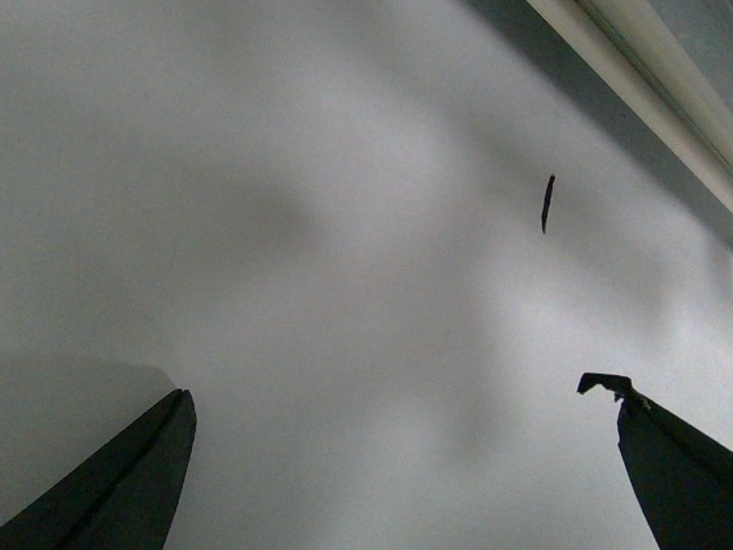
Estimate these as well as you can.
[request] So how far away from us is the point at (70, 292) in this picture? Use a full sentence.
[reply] The distance from the camera to the point at (70, 292) is 9.0 cm.
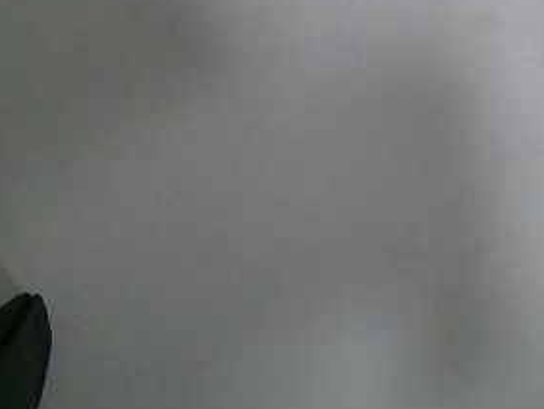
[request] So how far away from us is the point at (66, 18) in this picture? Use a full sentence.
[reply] The distance from the camera to the point at (66, 18) is 10.6 cm.
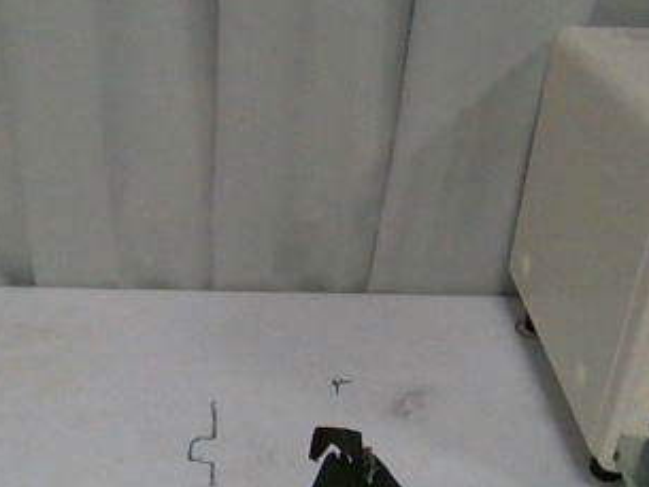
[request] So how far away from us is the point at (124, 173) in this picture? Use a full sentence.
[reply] The distance from the camera to the point at (124, 173) is 56.4 cm.
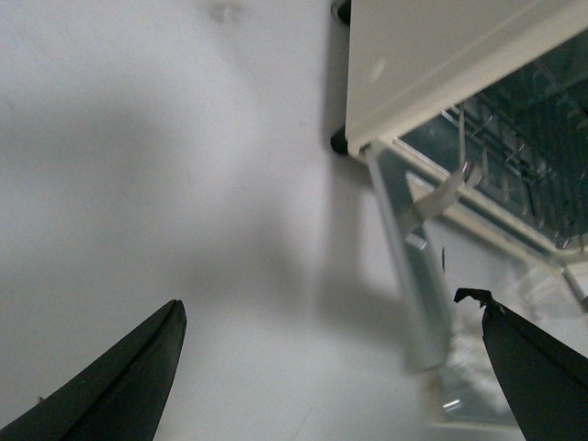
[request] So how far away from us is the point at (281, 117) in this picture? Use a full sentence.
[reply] The distance from the camera to the point at (281, 117) is 23.9 cm.
